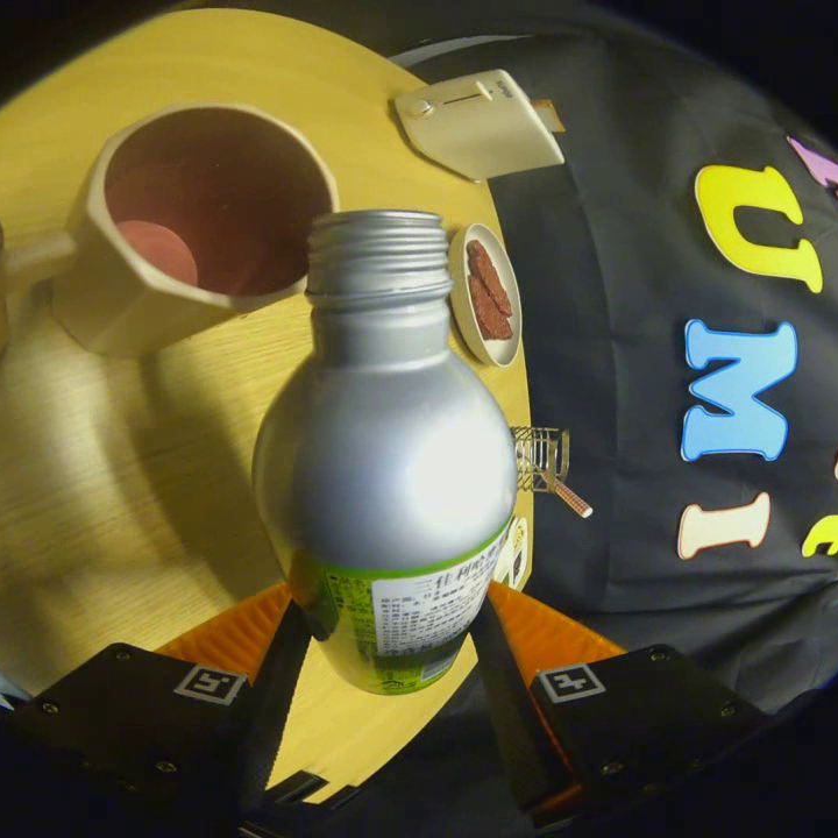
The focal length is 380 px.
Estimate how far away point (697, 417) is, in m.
0.648
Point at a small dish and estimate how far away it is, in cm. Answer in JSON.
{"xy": [487, 298], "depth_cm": 46.3}
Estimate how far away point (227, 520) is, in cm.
21.1
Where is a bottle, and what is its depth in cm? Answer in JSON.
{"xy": [388, 466], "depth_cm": 7.1}
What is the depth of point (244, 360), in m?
0.223
